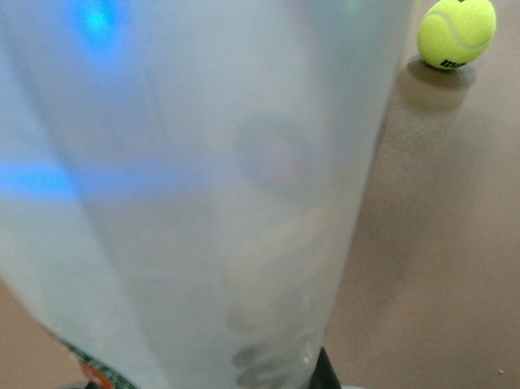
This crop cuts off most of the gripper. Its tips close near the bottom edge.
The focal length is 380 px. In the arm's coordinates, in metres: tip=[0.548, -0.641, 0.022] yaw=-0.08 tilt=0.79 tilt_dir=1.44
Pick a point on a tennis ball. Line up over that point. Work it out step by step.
Tennis ball: pixel (458, 28)
Spot straight below the gripper: (222, 377)
Gap right in the picture ≈ 0.213 m
Gap up in the picture ≈ 0.309 m
Picture right, in the arm's axes = (cos(yaw), sin(yaw)) = (cos(-0.08), sin(-0.08)) = (0.997, -0.080)
Picture up, in the arm's axes = (-sin(yaw), cos(yaw)) = (0.080, 0.997)
Move = gap right × picture right + gap up × picture up = 0.213 × (0.997, -0.080) + 0.309 × (0.080, 0.997) = (0.237, 0.291) m
Target = tip + move = (0.548, -0.641) + (0.237, 0.291) = (0.785, -0.350) m
Length of the move = √(0.237² + 0.291²) = 0.375 m
Lined up already (within 0.02 m)? 0.375 ≥ 0.02, so no
